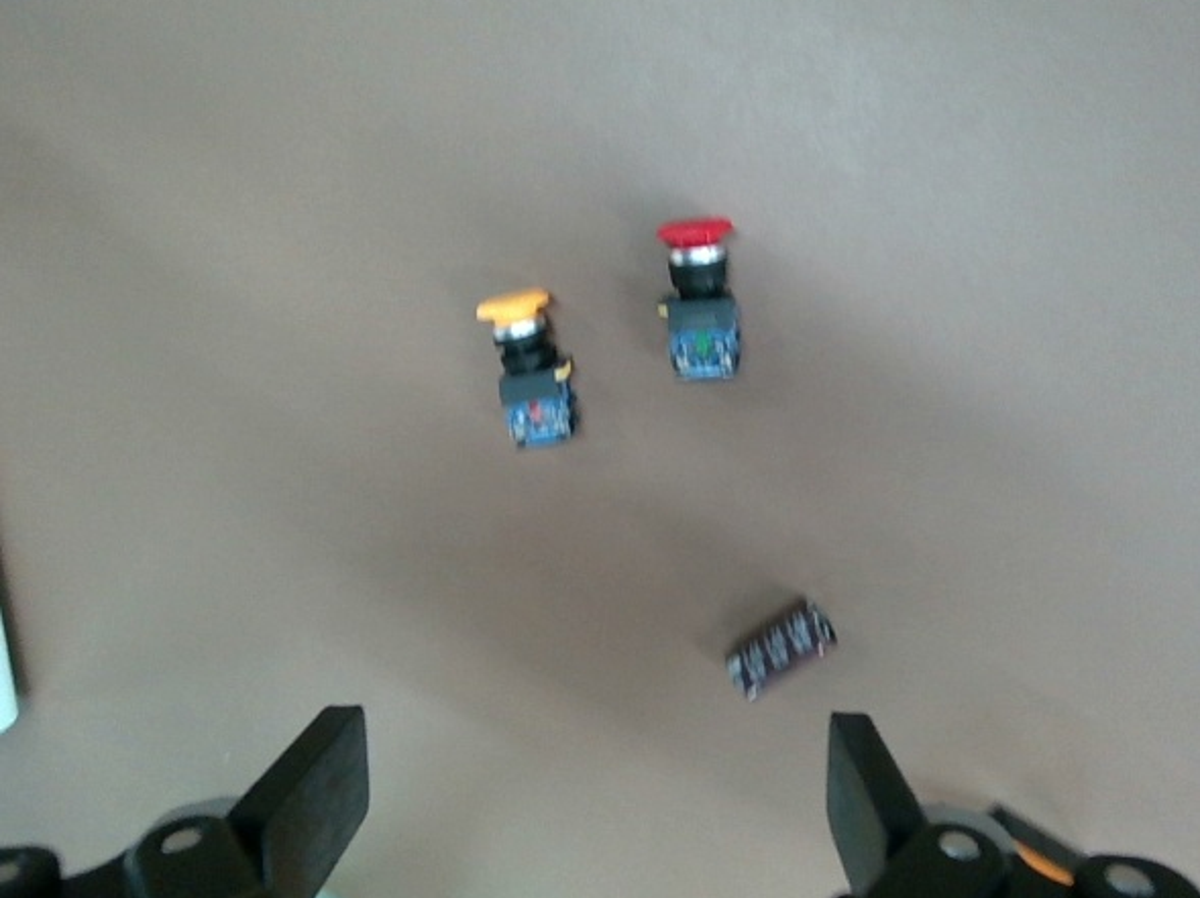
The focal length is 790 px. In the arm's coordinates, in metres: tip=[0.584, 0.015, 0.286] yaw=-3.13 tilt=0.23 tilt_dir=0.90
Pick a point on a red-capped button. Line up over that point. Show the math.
Red-capped button: at (695, 233)
Going straight down, the gripper lands at: (706, 403)
Gap right in the picture ≈ -0.004 m
Gap up in the picture ≈ 0.092 m
Picture right, in the arm's axes = (cos(yaw), sin(yaw)) = (cos(-3.13), sin(-3.13)) = (-1.000, -0.012)
Picture up, in the arm's axes = (-sin(yaw), cos(yaw)) = (0.012, -1.000)
Move = gap right × picture right + gap up × picture up = -0.004 × (-1.000, -0.012) + 0.092 × (0.012, -1.000) = (0.005, -0.092) m
New position = tip + move = (0.584, 0.015) + (0.005, -0.092) = (0.589, -0.077) m
Length of the move = √(0.005² + (-0.092)²) = 0.092 m
Already lined up (within 0.02 m)? 0.092 ≥ 0.02, so no
